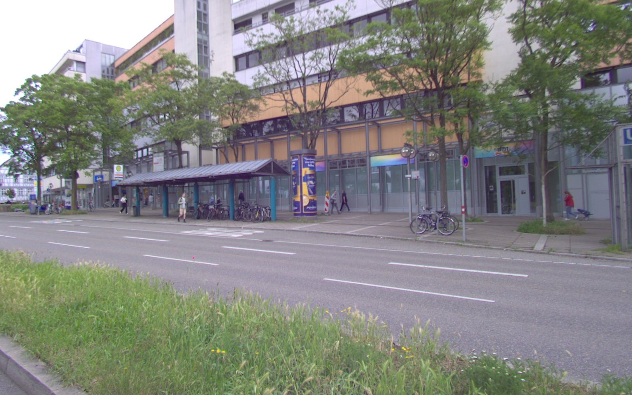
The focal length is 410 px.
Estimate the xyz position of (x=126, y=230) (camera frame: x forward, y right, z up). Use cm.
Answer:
(2120, -1012, -173)

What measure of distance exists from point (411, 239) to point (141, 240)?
10.5 m

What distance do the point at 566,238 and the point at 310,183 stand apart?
42.4 feet

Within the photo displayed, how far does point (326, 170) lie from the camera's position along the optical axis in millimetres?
30550

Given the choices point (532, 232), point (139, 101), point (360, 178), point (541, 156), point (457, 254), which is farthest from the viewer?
point (139, 101)

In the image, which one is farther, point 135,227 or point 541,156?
point 135,227

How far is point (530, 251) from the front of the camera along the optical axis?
12.8 metres

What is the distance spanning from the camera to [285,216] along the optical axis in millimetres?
28806

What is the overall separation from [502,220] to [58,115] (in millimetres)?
32985

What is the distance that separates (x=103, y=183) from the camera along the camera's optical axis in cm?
5735

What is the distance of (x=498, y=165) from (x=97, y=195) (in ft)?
172

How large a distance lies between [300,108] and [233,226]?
1118cm

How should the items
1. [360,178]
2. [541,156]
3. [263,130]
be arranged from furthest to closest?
1. [263,130]
2. [360,178]
3. [541,156]

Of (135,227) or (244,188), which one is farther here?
(244,188)

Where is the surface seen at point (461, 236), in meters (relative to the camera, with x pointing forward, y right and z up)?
(16.16, 5.52, -1.45)

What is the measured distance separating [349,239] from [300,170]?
829cm

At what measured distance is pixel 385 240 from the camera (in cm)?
1624

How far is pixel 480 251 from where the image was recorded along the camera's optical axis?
12949 millimetres

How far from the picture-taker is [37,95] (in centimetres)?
3298

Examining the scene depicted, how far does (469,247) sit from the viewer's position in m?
13.9

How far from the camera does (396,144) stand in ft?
99.8

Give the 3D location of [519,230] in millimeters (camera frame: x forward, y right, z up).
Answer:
(17821, 8416, -1333)

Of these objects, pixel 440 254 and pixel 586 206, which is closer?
pixel 440 254
